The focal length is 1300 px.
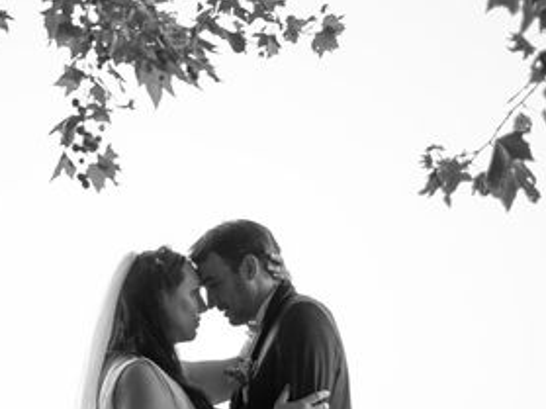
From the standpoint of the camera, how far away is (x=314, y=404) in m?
3.49

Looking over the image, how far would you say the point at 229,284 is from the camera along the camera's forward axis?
152 inches

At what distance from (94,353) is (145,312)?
0.39m

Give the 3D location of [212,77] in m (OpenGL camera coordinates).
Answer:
(-0.23, 0.48, -5.02)

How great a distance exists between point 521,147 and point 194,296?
1.27 m

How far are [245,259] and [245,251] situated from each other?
2 cm

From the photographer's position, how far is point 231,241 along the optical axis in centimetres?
390

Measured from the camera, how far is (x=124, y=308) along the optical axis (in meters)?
3.83

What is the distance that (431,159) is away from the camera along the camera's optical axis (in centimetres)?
386

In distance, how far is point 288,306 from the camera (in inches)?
145

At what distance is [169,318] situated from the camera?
3.79 metres

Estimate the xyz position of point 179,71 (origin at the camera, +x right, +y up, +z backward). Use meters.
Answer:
(-0.36, 0.50, -4.96)

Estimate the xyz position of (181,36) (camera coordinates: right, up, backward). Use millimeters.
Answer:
(-353, 639, -5005)

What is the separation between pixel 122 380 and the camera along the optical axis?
3.63 meters

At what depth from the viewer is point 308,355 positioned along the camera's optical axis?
3578 millimetres
